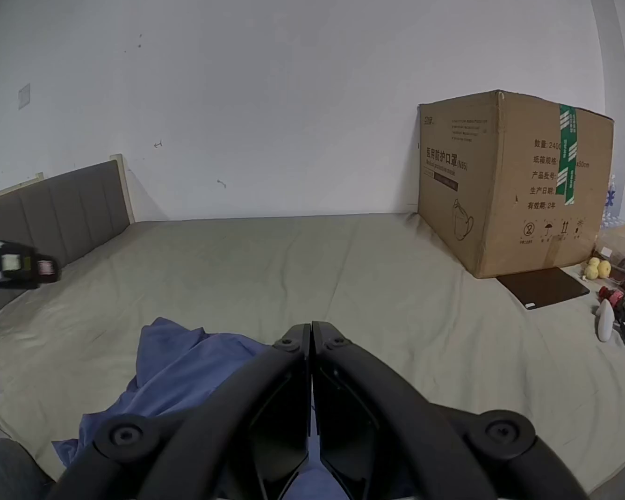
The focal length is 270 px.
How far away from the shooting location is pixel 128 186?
47.66 inches

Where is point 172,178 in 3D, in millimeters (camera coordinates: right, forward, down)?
(-712, 1187, -340)

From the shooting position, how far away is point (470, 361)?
41.3 centimetres

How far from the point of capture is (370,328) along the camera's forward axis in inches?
21.03

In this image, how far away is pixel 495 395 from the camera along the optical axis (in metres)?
0.334

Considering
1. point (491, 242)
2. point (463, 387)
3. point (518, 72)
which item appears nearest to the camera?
point (463, 387)

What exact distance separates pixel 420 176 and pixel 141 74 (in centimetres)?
147.7

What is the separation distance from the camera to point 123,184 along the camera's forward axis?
1.172 metres

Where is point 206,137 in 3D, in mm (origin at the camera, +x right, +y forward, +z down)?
(-500, 1095, -510)

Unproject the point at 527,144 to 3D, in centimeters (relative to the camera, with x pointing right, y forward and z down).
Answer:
(53.8, 48.0, -23.9)

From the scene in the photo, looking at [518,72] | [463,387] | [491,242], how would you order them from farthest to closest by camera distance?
[518,72]
[491,242]
[463,387]

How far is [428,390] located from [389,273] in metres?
0.381

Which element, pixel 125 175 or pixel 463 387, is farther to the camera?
pixel 125 175

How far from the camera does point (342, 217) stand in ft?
3.791

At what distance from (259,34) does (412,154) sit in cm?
88.0

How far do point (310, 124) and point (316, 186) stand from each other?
10.98 inches

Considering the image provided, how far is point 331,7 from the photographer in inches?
31.75

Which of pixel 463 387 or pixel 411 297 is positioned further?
pixel 411 297

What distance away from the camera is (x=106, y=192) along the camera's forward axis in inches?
41.19

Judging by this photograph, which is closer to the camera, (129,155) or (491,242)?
(491,242)

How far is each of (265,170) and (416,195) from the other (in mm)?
717

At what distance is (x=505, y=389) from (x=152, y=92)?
163.9 cm

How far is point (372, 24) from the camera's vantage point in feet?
2.730
